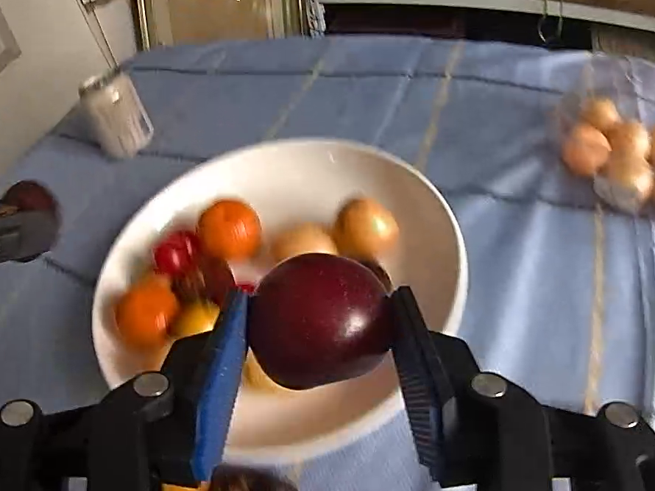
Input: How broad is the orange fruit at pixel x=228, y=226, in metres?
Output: ~0.046 m
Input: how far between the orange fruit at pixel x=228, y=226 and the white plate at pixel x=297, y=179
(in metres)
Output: ~0.086 m
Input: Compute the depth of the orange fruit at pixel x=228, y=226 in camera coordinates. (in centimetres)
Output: ~30.9 cm
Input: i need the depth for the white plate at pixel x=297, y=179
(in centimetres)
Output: ~37.4 cm
